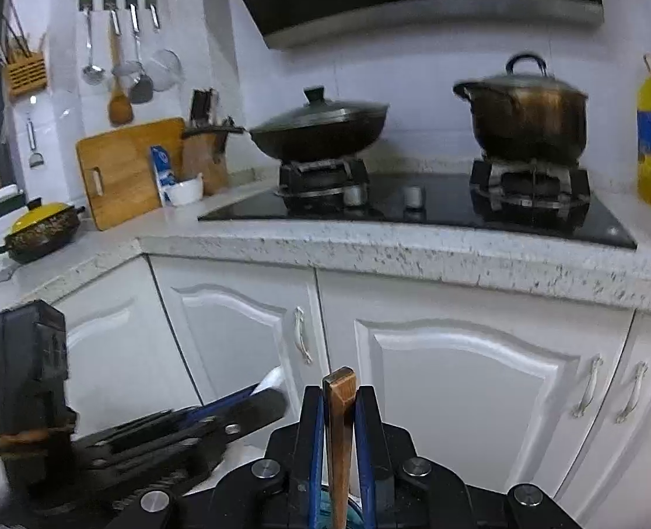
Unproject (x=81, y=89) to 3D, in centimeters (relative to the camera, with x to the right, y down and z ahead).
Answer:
(-69.5, -52.8, 77.2)

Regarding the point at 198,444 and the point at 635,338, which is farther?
the point at 635,338

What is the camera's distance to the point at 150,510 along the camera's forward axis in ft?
0.18

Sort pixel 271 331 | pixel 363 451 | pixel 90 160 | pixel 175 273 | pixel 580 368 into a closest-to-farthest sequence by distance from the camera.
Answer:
pixel 363 451 < pixel 580 368 < pixel 271 331 < pixel 175 273 < pixel 90 160

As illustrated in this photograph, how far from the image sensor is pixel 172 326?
2.666ft

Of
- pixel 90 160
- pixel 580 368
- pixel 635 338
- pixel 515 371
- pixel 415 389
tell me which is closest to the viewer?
pixel 635 338

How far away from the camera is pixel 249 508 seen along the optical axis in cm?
6.0

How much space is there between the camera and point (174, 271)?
71.3 cm

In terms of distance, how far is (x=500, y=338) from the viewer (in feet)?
1.36

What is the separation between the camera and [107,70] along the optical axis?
0.82 m

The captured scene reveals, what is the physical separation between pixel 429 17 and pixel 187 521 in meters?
1.00

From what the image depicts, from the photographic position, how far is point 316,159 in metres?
0.73

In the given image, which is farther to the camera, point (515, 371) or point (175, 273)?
point (175, 273)

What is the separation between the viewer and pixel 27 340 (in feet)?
0.34

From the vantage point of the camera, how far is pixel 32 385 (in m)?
0.10

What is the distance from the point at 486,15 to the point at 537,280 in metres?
0.72

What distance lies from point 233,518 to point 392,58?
40.48 inches

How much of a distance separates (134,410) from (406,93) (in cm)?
106.1

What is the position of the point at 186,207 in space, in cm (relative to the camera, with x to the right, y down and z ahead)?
(-36.9, -15.8, 90.7)

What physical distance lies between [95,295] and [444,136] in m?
0.92

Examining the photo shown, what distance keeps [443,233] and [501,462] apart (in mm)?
394

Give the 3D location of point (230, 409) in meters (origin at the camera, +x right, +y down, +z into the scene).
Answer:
(-0.050, 0.075, 0.174)

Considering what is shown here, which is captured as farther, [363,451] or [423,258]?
[423,258]
